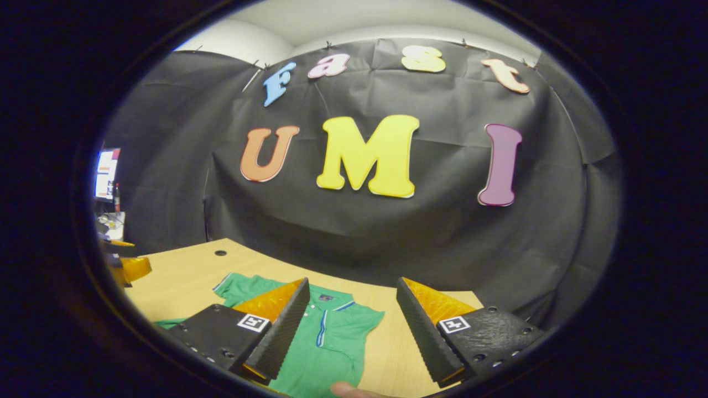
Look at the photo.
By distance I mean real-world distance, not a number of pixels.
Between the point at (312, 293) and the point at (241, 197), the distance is 59.4 centimeters.
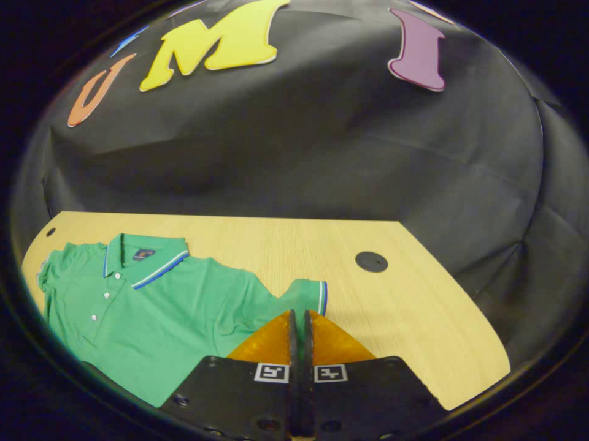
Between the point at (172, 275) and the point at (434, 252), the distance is 56.1 centimeters.
